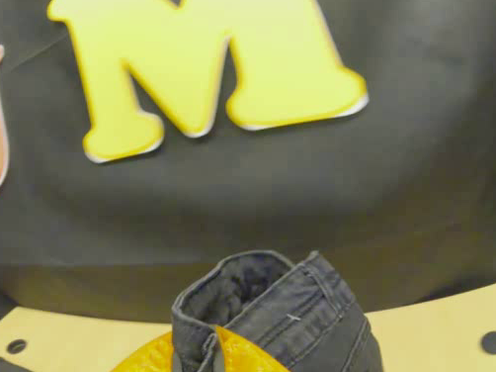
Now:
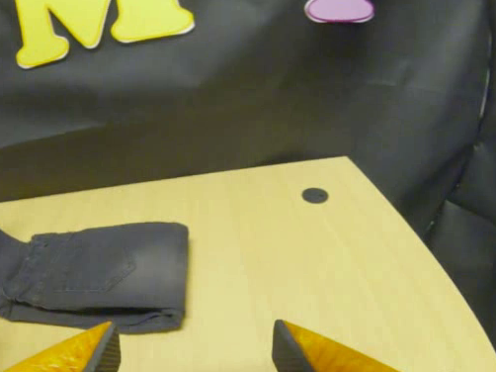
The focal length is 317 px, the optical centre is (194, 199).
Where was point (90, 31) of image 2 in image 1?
[195, 107]
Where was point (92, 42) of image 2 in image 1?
[199, 126]
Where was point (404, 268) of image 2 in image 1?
out of view
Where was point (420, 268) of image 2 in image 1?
out of view
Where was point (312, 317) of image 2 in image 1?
out of view
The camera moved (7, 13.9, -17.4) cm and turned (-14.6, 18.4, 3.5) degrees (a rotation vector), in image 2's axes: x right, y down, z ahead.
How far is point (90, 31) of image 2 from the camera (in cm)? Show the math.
Match in image 1: (195, 107)
Lens distortion: too large to triangulate
Estimated depth ≈ 53.0 cm
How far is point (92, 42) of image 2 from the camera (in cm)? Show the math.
Match in image 1: (199, 126)
Lens distortion: too large to triangulate
Estimated depth ≈ 54.6 cm
